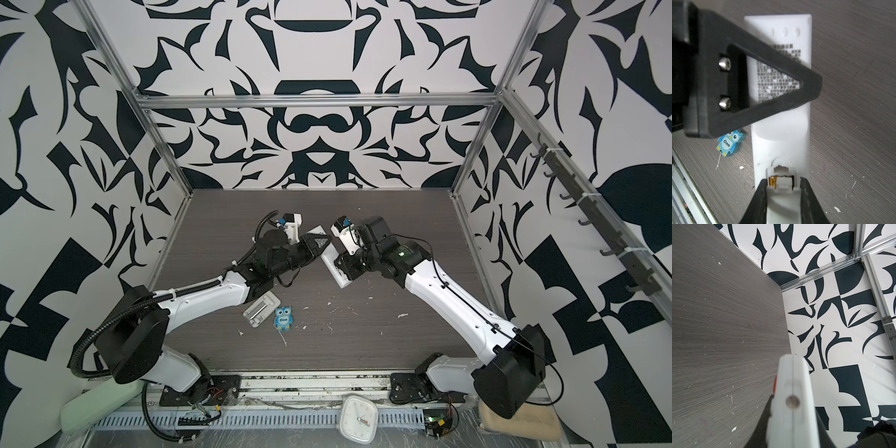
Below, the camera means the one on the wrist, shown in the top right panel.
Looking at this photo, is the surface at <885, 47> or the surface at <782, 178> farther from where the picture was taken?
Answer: the surface at <885, 47>
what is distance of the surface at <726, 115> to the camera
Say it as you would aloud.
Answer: seven centimetres
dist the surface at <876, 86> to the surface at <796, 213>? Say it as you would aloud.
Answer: thirty-two centimetres
